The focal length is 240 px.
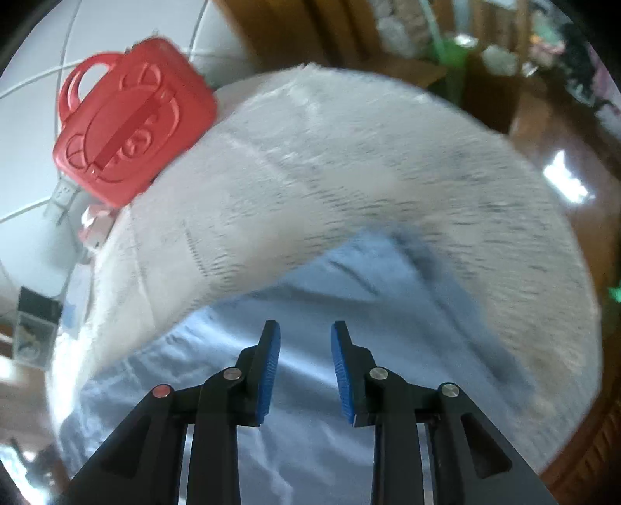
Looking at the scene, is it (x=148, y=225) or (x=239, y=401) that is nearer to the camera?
(x=239, y=401)

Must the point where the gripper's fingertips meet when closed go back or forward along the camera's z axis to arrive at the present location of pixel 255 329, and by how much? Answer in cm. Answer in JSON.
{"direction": "forward", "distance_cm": 5.2}

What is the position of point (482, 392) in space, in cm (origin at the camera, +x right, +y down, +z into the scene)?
(11.5, 8.4, 11.0)

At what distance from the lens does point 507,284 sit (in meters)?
0.13

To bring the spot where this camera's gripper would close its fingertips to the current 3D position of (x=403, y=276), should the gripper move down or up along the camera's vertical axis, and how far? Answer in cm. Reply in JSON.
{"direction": "up", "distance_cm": 2.8}

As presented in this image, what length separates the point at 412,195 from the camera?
0.17m

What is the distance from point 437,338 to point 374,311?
0.158 ft

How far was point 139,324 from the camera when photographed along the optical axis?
0.24m

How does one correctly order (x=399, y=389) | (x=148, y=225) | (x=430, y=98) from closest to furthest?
(x=399, y=389), (x=430, y=98), (x=148, y=225)

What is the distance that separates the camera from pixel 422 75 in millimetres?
224

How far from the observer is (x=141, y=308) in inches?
9.73

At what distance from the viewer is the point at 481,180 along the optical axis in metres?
0.16

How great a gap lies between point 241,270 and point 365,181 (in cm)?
13.4

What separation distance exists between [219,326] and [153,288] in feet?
0.42

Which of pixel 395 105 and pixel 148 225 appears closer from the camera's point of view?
pixel 395 105

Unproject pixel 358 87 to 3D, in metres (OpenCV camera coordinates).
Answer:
(0.066, -0.234, 0.249)

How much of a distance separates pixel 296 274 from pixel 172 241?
7.08 inches

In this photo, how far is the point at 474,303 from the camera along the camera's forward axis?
0.13m

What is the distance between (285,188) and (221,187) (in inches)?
3.62

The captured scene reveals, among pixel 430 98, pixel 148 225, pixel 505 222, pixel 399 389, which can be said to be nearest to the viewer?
pixel 399 389

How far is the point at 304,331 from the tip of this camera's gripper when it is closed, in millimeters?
40

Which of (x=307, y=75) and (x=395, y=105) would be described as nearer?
(x=395, y=105)

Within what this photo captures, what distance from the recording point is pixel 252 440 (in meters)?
0.15

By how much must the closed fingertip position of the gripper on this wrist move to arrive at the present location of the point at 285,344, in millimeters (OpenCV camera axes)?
(-17, 22, 39)

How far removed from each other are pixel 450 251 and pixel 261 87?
1.322 ft

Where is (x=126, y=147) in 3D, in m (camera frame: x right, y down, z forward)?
(-0.310, -0.199, 0.285)

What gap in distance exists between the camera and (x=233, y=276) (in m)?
0.21
